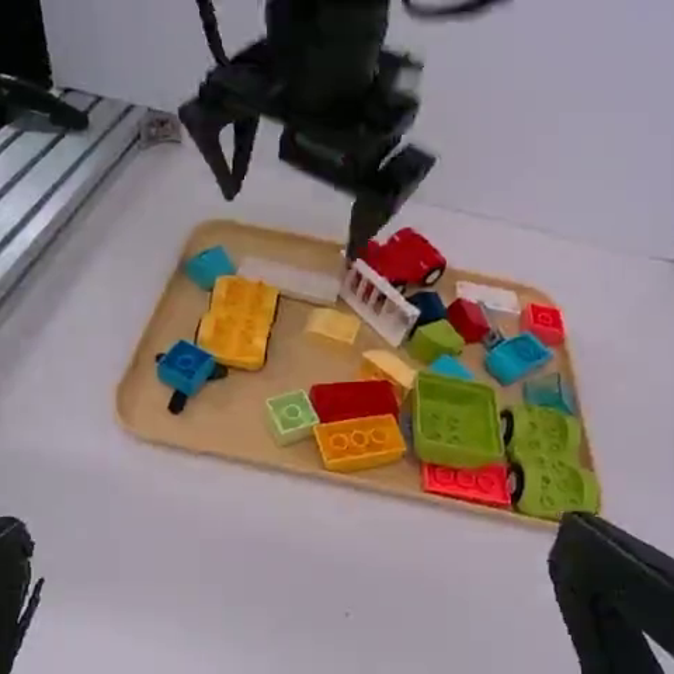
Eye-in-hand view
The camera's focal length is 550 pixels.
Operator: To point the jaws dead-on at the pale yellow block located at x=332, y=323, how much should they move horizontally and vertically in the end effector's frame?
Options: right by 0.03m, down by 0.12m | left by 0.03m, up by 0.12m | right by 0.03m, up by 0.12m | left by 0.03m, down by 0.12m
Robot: right by 0.03m, down by 0.12m
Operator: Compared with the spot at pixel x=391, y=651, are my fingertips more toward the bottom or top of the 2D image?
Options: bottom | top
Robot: top
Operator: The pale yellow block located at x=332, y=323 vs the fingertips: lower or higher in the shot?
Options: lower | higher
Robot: higher
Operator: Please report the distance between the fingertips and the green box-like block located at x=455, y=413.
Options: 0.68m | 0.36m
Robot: 0.36m
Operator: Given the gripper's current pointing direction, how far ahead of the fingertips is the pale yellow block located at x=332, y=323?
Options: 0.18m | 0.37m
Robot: 0.37m
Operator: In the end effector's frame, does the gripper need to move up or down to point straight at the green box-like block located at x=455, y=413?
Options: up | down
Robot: down
